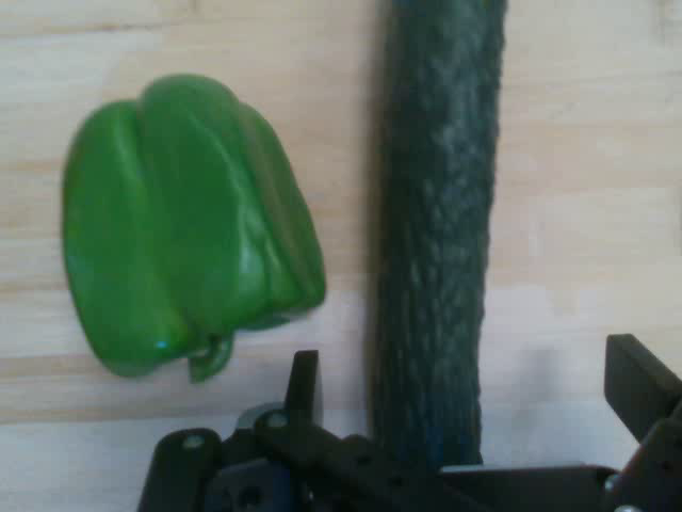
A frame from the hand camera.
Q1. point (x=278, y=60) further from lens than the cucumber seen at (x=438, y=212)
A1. Yep

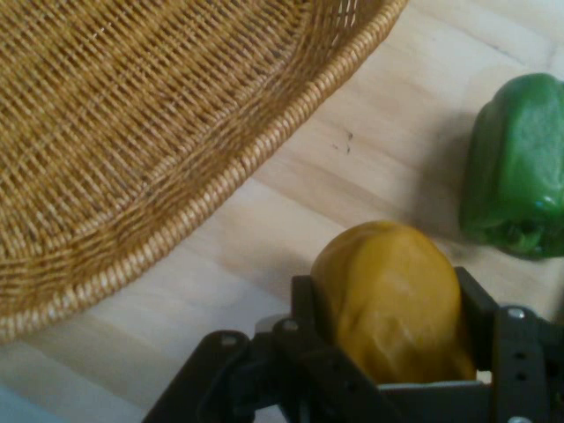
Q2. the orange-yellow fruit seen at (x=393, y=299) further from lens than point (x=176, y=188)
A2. Nope

